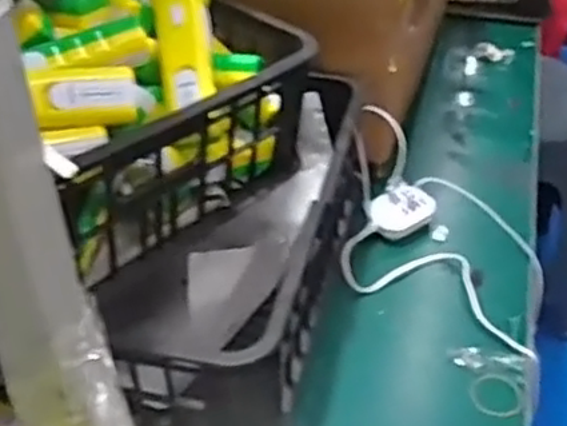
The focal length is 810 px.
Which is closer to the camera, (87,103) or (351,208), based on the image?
(87,103)

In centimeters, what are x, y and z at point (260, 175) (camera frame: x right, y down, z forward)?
(-2.1, -3.4, 74.5)

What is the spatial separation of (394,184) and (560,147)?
25.46 inches

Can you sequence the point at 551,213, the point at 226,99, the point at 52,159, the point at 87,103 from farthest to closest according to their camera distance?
the point at 551,213, the point at 226,99, the point at 87,103, the point at 52,159

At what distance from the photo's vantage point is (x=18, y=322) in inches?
18.66

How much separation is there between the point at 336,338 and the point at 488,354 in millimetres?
143

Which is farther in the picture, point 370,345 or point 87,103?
point 370,345

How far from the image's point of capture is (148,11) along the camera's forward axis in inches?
28.46

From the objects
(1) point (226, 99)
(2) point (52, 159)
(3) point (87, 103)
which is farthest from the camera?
(1) point (226, 99)

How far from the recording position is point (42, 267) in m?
0.46

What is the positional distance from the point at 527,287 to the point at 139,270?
39.5 centimetres

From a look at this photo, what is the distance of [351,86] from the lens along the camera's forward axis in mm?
842

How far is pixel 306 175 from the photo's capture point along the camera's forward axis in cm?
87.3

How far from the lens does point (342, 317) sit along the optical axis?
797mm

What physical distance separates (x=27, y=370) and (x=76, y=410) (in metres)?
0.04

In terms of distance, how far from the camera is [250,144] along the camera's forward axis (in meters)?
0.71

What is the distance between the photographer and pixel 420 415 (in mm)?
729

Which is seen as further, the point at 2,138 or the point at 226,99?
the point at 226,99

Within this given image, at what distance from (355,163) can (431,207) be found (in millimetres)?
103

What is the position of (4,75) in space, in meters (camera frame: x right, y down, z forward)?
(-0.132, -0.065, 0.391)

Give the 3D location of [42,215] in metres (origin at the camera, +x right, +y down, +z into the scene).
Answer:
(-0.131, 0.001, 0.450)

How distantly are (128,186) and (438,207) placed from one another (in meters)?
0.36

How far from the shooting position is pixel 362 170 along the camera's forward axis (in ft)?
3.02
